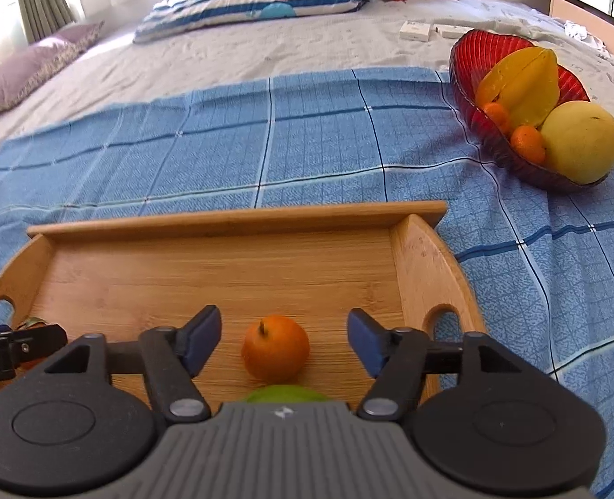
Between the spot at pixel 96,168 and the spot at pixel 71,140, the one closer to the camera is the spot at pixel 96,168.
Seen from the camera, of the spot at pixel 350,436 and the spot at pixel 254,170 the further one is the spot at pixel 254,170.
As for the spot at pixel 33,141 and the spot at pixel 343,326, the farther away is the spot at pixel 33,141.
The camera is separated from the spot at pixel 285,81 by 0.385 metres.
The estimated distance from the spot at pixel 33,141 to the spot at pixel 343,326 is 0.578 metres.
